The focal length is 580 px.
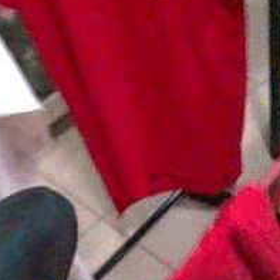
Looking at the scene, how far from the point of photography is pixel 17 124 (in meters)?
0.592

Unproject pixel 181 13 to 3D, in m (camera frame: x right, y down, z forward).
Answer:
(0.058, -0.174, 0.810)

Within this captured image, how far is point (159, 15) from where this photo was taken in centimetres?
80.9

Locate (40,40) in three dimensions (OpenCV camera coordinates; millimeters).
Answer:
(-136, -136, 815)

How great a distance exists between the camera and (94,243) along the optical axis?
1167mm

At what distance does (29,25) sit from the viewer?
31.48 inches

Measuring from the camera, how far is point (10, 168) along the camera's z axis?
62.9 centimetres

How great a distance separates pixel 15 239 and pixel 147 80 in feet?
2.605

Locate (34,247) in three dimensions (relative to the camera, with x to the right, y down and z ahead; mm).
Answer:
(-15, 15, 81)

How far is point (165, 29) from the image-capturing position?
822 mm

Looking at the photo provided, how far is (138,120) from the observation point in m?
0.900

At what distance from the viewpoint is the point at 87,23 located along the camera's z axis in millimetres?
801

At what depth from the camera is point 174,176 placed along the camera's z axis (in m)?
0.992

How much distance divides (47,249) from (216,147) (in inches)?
35.02
